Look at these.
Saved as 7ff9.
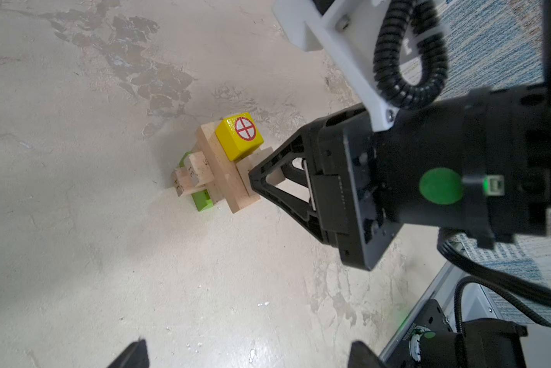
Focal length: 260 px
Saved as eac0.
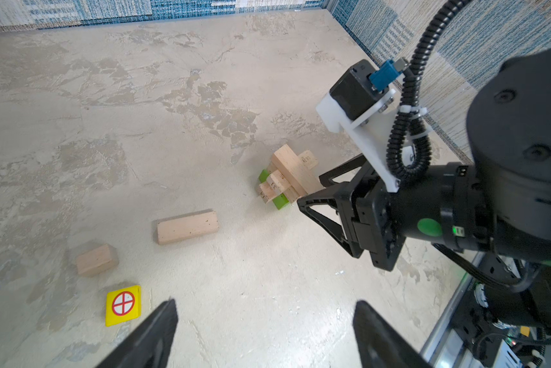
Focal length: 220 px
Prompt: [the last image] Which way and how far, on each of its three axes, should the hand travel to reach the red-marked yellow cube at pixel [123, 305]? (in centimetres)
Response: left 14.7 centimeters; down 13.6 centimeters; forward 8.3 centimeters

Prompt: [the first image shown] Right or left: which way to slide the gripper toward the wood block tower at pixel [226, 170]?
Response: left

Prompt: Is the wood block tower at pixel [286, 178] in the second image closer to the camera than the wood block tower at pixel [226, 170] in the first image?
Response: no

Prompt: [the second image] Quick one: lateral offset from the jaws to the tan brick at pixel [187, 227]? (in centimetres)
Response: left 9.9 centimeters

